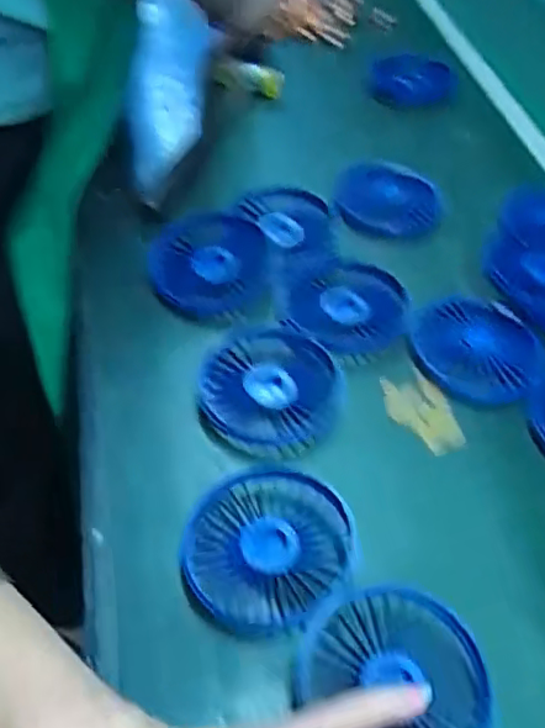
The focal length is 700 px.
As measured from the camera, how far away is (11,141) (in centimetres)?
50.3

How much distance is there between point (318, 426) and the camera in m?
0.423

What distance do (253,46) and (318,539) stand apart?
1.971 feet

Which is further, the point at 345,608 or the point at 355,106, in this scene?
the point at 355,106

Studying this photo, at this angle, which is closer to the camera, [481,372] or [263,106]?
[481,372]

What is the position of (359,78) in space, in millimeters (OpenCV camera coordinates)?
(92, -302, 744)

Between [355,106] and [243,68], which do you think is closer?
[243,68]

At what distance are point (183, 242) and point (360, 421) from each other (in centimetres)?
18.2

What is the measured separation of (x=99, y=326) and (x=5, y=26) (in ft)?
0.652

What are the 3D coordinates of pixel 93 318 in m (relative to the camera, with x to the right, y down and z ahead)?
(-0.127, -0.032, 0.492)

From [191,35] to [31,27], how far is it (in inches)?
14.13

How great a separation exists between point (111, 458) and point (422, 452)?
0.614 ft

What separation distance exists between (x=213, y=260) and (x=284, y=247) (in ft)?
0.180

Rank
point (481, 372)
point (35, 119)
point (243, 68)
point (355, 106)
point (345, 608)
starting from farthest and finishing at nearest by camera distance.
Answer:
point (355, 106) > point (243, 68) > point (35, 119) > point (481, 372) > point (345, 608)

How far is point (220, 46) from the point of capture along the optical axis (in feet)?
2.573

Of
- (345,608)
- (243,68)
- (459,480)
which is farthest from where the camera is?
(243,68)

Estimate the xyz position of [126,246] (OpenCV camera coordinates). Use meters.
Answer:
(-0.105, -0.085, 0.501)

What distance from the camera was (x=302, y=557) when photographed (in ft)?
1.151

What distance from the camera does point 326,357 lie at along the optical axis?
44.8cm

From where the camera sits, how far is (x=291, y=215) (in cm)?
54.0

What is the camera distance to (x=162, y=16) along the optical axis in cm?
76.2

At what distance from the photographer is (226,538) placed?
1.204ft

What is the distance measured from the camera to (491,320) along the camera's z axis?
48.2 cm
